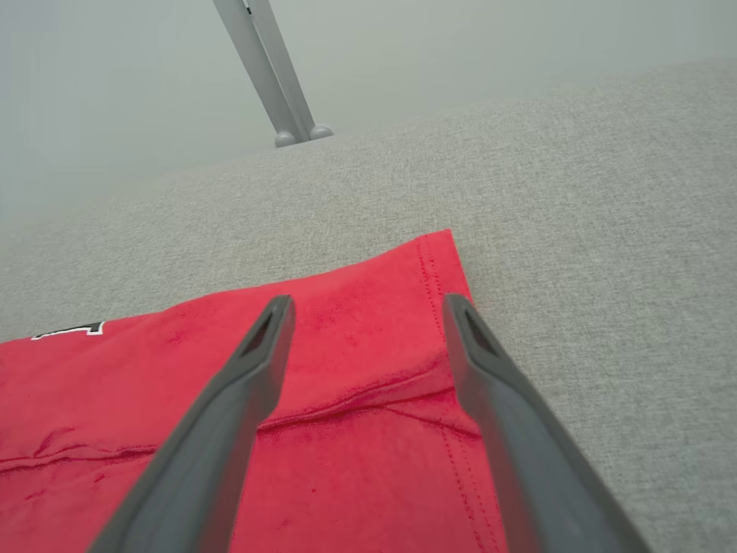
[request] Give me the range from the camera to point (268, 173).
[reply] About 33.9 cm.
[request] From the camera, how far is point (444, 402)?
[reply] About 15.0 cm.
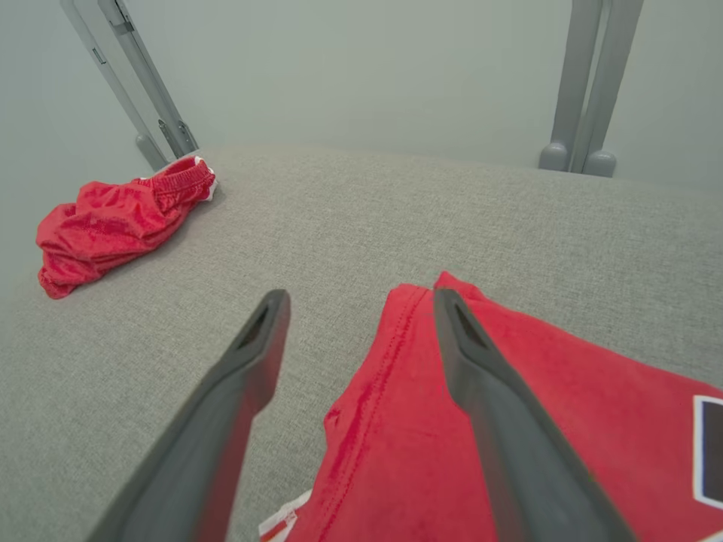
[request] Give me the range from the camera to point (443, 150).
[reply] About 72.1 cm.
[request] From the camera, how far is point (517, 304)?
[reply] About 24.5 cm.
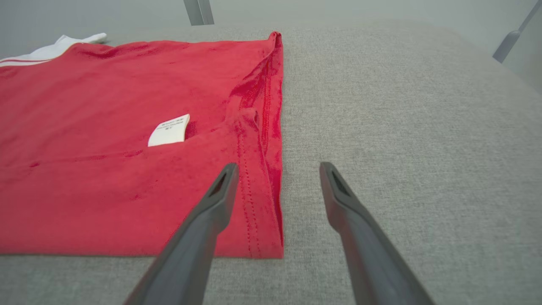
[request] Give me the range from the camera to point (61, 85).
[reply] About 22.1 cm.
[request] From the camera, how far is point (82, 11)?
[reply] About 61.5 cm.
